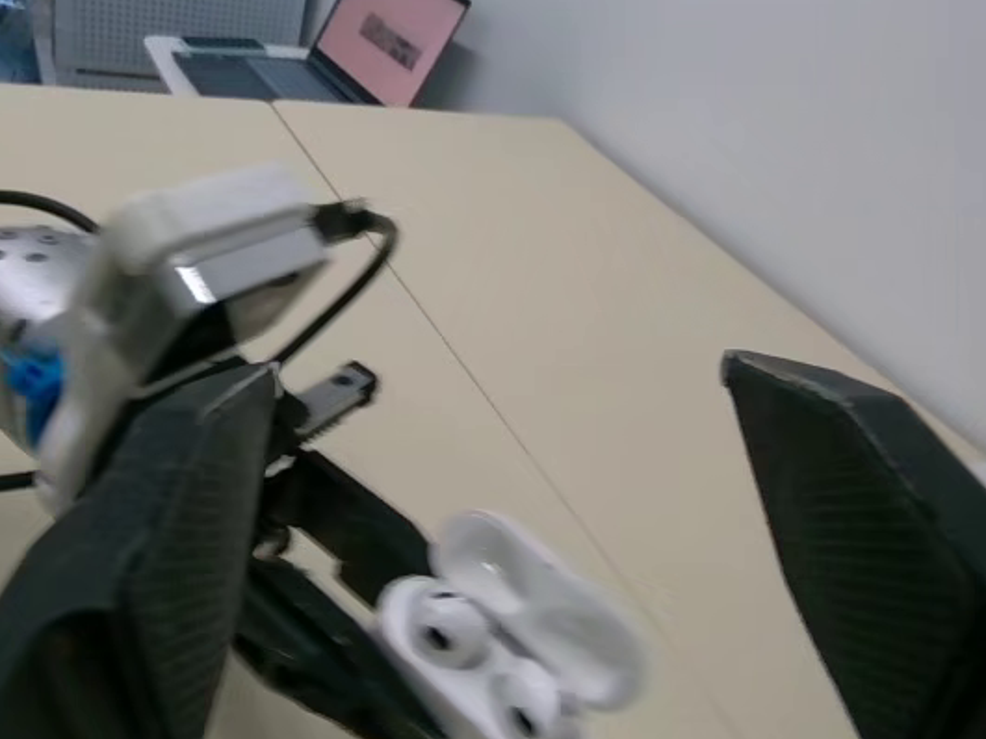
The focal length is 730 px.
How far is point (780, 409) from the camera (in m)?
0.09
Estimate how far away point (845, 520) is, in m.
0.07
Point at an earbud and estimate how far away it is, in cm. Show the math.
Position in the image: (452, 632)
Edge pixels: (414, 609), (487, 653)
Size in pixels = √((487 − 414)² + (653 − 609)²) = 85 px
Real size ≈ 1.8 cm
Depth = focal length × real size ÷ size in pixels = 730 × 1.8 ÷ 85 = 15.5 cm
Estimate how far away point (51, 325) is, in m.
0.20
